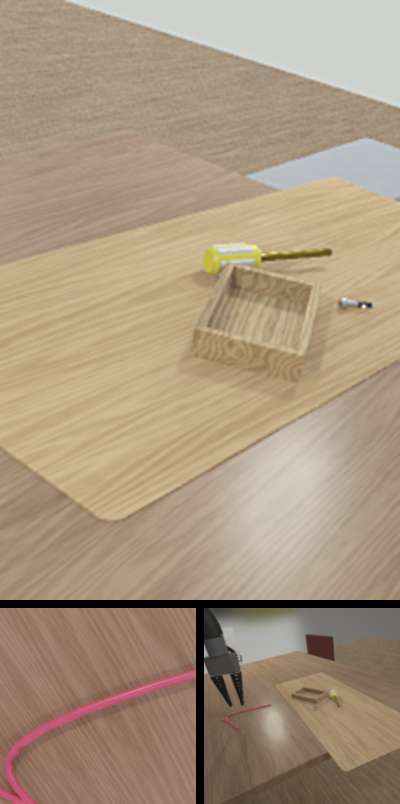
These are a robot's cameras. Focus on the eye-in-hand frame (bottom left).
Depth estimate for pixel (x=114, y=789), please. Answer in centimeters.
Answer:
21.0 cm
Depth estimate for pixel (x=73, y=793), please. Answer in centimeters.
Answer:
21.1 cm
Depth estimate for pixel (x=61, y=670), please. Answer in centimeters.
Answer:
19.4 cm
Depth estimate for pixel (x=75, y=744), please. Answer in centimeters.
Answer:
20.4 cm
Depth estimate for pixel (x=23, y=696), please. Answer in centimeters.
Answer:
19.7 cm
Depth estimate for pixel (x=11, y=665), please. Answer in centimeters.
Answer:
19.3 cm
